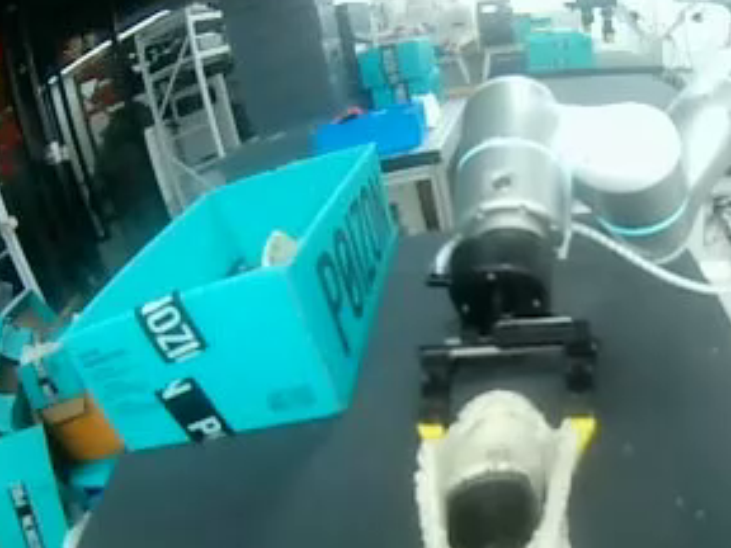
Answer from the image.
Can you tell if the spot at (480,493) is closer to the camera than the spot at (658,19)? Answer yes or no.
yes
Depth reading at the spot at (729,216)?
roughly 1.97 m
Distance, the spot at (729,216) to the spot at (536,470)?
roughly 2.28 m
